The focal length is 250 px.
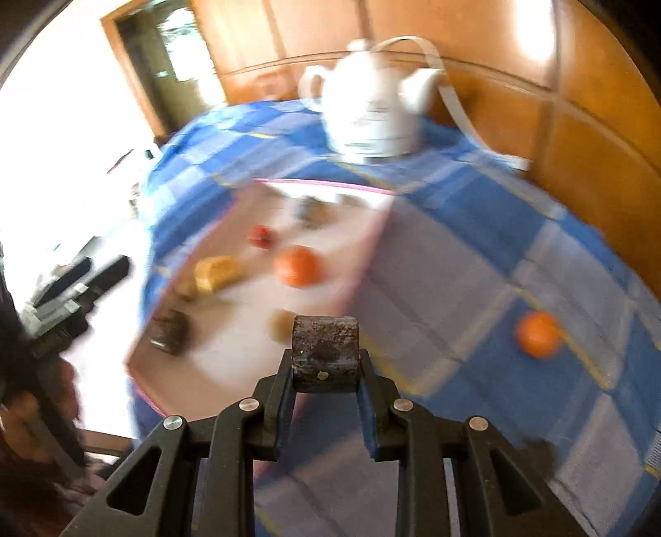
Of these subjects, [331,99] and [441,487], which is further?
[331,99]

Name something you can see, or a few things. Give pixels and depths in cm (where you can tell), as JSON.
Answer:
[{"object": "dark brown cylindrical chunk", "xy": [325, 349], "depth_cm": 10.1}, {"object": "pink-rimmed tray", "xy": [371, 242]}, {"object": "orange", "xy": [539, 333], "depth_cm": 15.6}]

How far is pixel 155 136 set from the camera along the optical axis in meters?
1.804

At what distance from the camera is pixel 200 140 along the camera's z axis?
65.2cm

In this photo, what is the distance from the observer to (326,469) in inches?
6.20

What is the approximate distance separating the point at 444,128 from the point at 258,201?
382 millimetres

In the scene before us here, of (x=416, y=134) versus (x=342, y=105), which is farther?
(x=416, y=134)

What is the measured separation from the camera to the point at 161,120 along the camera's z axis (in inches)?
109.30

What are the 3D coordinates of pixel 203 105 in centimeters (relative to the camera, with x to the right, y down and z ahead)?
(-203.6, -306.2, 308.2)

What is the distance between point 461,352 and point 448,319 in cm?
3.3

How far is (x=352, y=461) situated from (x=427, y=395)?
79 mm

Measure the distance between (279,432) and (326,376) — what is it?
0.035 meters

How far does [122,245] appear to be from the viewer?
1.428m

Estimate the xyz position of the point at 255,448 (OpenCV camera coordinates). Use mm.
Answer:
(-21, 48, 63)

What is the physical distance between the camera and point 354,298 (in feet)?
0.771

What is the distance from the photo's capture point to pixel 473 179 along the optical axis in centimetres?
30.3

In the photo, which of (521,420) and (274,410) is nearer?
(274,410)

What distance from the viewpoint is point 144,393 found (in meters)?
0.180
